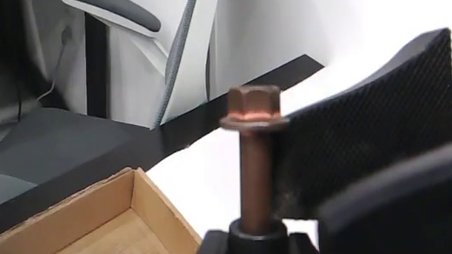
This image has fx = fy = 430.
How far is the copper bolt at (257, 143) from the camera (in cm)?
10.6
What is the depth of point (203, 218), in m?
0.448
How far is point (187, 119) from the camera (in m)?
0.595
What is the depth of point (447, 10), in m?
0.530
